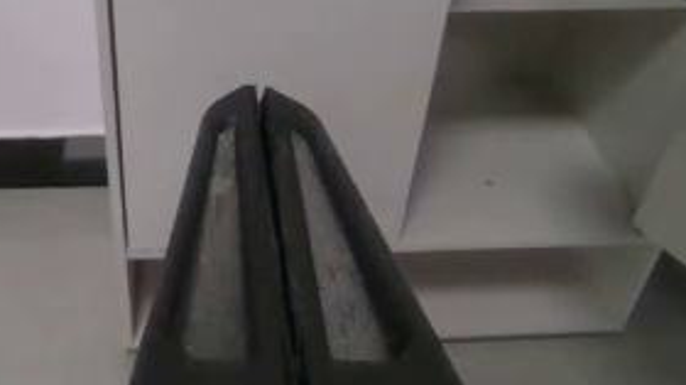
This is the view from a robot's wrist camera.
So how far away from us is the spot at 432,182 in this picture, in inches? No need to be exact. 31in
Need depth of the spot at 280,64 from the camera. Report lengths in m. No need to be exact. 0.57m
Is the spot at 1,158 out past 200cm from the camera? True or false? False
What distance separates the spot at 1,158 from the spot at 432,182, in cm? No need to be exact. 46cm
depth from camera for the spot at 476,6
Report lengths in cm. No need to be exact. 64cm
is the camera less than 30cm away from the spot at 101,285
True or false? False
